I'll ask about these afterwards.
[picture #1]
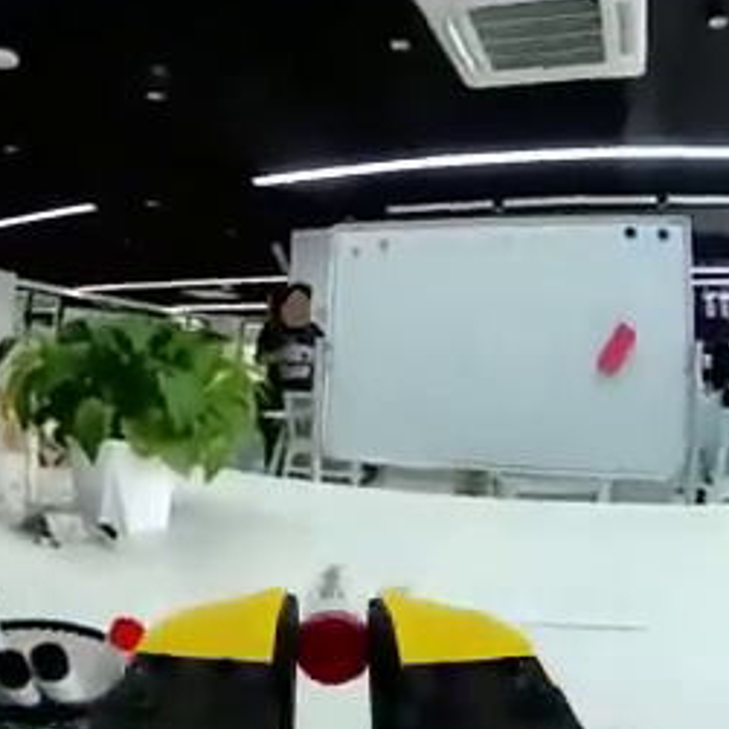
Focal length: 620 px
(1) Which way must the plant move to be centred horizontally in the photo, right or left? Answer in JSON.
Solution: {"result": "right"}
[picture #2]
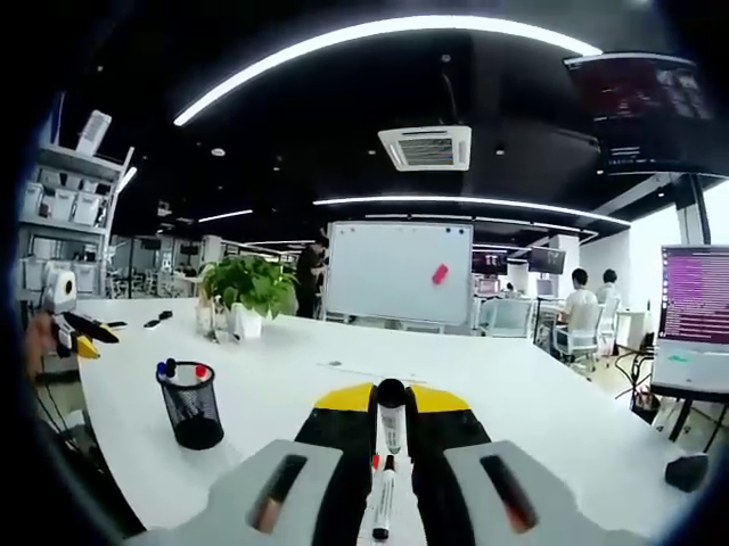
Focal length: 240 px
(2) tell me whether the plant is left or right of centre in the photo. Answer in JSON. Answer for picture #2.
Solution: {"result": "left"}
